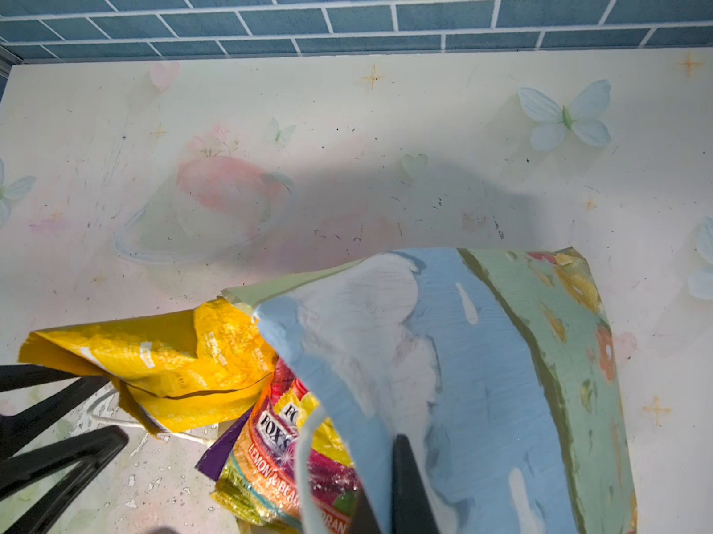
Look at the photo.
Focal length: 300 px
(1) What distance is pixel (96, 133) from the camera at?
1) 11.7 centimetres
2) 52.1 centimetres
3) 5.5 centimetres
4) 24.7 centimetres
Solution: 2
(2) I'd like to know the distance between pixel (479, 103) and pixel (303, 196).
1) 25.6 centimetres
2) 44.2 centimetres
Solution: 1
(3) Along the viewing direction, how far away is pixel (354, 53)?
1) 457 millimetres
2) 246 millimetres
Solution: 1
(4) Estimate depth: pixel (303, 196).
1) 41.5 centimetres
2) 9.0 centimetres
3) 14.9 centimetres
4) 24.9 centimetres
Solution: 1
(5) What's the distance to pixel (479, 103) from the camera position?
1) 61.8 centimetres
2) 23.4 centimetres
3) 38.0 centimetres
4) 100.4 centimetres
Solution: 3
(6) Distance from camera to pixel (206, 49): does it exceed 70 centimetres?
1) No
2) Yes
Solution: 1
